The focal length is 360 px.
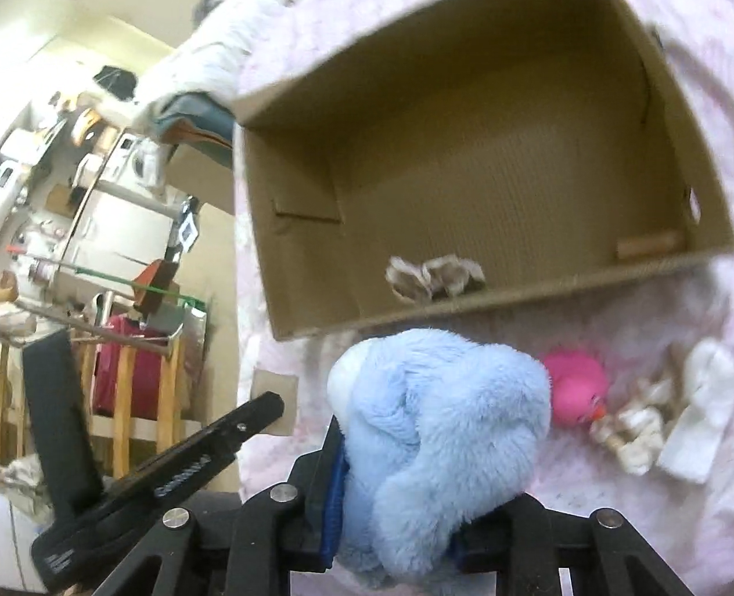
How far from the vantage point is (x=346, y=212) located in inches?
11.76

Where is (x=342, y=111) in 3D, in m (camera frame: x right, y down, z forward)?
(-0.022, -0.153, 0.263)

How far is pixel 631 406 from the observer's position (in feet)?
0.49

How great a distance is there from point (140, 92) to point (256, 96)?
714mm

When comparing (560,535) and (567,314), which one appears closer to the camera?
(560,535)

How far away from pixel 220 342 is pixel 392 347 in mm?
1534

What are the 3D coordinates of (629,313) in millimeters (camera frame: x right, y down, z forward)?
(147, 5, 163)

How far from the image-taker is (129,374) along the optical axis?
1343 millimetres

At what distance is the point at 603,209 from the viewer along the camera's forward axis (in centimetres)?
19.0

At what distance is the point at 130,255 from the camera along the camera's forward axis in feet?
7.19

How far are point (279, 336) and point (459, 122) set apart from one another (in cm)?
20.4

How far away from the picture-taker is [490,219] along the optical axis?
0.24 m

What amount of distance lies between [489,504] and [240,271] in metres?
0.47

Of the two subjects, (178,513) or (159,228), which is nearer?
(178,513)

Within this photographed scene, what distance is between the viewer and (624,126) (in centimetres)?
17.5

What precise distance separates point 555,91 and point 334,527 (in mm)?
281

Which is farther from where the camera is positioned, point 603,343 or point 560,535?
point 603,343

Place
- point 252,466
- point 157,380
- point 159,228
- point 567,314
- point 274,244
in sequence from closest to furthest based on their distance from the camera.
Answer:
point 567,314 → point 274,244 → point 252,466 → point 157,380 → point 159,228

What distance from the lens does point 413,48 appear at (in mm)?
196

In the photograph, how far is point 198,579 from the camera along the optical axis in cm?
5.4

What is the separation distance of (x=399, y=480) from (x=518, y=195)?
0.21 m

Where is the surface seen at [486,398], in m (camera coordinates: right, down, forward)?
(0.027, 0.023, 0.076)

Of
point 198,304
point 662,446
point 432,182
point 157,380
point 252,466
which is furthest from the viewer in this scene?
point 198,304
